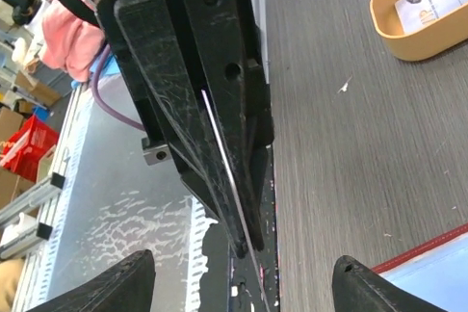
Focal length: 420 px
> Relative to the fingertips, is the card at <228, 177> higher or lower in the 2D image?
higher
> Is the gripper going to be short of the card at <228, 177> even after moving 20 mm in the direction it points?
yes
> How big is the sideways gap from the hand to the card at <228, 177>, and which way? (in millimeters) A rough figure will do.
7 left
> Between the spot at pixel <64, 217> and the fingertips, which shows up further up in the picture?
the spot at pixel <64, 217>
